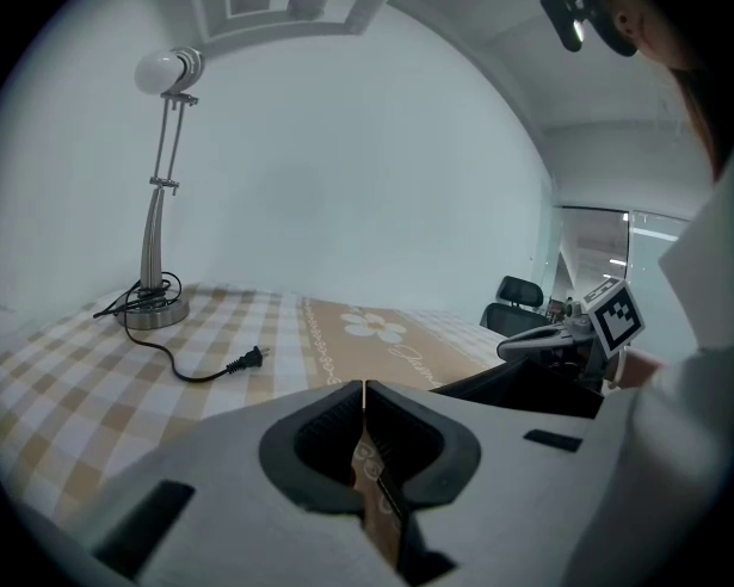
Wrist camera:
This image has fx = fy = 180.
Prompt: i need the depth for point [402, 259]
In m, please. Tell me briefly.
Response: Depth: 0.651 m.

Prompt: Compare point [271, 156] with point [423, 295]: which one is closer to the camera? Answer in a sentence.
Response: The closer one is point [271, 156].

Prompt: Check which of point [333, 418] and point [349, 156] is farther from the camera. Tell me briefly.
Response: Farther: point [349, 156]

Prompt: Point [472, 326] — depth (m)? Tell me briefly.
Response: Depth: 0.648 m.

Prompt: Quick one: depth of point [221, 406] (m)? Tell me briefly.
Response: About 0.132 m.

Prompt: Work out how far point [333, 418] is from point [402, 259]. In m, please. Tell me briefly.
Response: Around 0.626 m.

